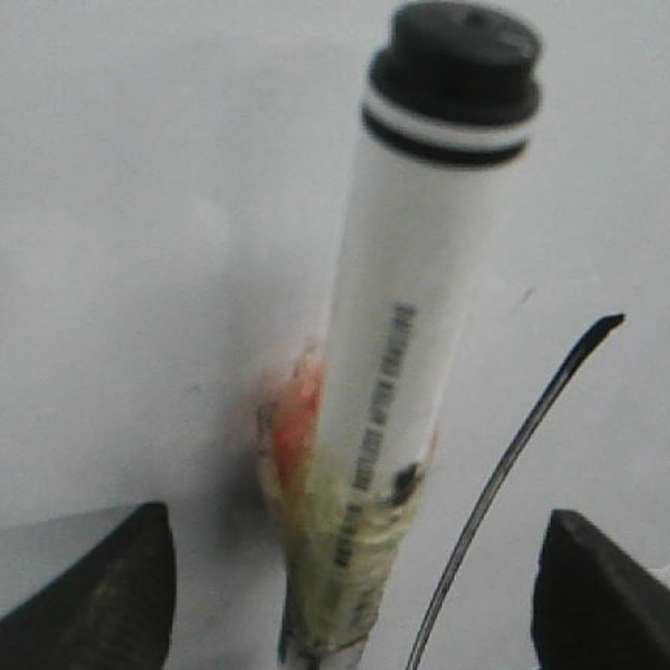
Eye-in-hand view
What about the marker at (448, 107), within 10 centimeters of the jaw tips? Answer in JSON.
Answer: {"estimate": true}
